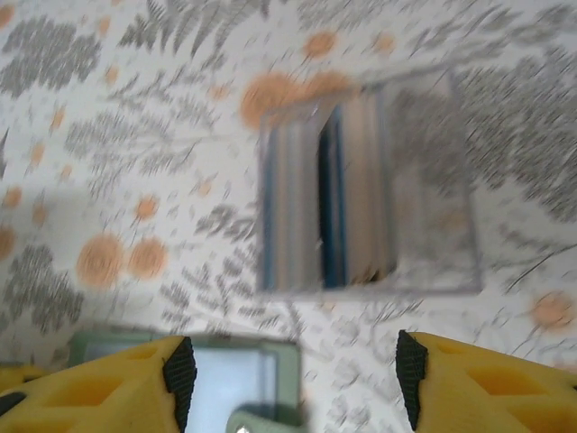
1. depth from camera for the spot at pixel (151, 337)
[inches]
The spot at pixel (151, 337) sits about 9.2in away.
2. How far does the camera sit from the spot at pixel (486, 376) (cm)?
It's 7.0cm away.
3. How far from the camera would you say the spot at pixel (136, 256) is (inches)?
Roughly 10.0in.
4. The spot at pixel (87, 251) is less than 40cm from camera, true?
yes
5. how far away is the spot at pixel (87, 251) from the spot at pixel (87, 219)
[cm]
That's roughly 2.5cm.
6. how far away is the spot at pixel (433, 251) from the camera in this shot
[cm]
The spot at pixel (433, 251) sits about 20.2cm away.
